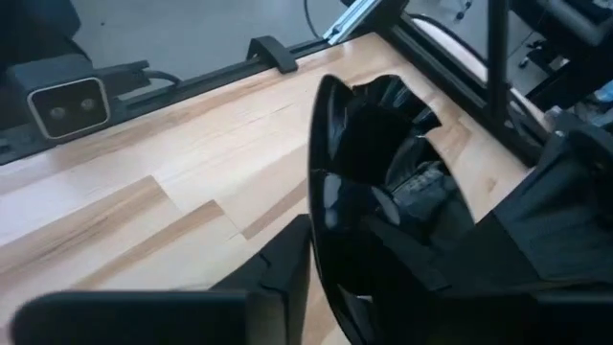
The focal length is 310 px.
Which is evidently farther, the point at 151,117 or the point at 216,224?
the point at 151,117

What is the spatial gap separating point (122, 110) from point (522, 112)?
0.525 meters

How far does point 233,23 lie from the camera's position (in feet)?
5.755

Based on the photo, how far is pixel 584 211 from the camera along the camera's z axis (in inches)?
4.29

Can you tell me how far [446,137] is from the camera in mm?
406

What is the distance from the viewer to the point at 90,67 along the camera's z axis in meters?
0.211

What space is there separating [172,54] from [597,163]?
1654mm

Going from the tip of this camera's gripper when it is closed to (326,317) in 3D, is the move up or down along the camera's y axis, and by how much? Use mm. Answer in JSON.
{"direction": "down", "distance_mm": 86}

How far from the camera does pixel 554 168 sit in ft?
0.382

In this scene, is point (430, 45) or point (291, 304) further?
point (430, 45)

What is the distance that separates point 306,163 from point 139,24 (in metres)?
1.615

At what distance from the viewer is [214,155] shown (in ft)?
0.885

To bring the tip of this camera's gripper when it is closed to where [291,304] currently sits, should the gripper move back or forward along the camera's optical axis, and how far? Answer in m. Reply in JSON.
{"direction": "back", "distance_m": 0.047}

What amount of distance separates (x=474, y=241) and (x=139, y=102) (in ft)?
0.899

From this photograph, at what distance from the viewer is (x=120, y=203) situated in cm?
22.1

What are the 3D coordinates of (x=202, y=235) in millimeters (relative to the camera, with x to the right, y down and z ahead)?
(-77, 44, 230)

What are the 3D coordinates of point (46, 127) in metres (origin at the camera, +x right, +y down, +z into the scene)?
(-0.176, -0.033, 0.208)

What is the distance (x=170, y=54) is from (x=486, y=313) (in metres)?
1.680

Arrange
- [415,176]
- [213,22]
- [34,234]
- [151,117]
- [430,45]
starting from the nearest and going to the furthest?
[415,176], [34,234], [151,117], [430,45], [213,22]

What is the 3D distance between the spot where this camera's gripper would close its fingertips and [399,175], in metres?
0.051

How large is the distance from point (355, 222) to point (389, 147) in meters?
0.047

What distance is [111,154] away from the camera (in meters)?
0.238

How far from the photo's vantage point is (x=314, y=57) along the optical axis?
39.9 cm

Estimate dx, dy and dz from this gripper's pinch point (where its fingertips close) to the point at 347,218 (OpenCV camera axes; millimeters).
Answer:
(4, -3, 3)

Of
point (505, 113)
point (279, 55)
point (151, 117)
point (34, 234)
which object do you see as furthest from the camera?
point (505, 113)

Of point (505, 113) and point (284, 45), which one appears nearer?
point (284, 45)

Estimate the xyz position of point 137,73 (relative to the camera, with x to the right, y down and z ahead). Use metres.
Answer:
(-0.135, -0.082, 0.246)
